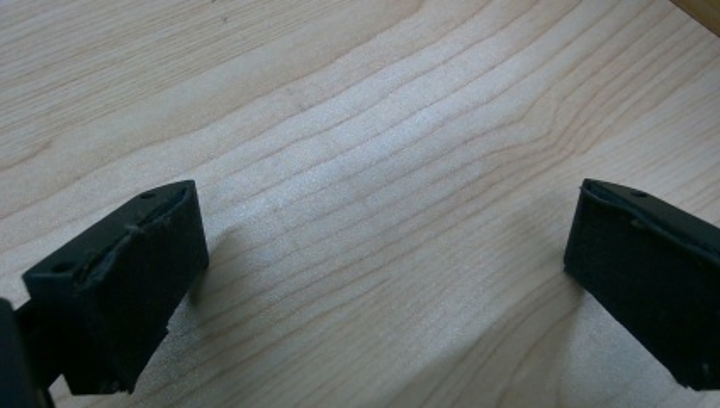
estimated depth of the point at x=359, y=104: 11.4 centimetres
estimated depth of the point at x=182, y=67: 11.9 centimetres
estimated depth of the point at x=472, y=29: 12.6 centimetres
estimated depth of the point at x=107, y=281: 5.5 centimetres
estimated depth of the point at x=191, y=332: 8.9 centimetres
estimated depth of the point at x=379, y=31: 12.5 centimetres
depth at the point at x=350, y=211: 10.1 centimetres
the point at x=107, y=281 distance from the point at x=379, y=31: 10.9 centimetres
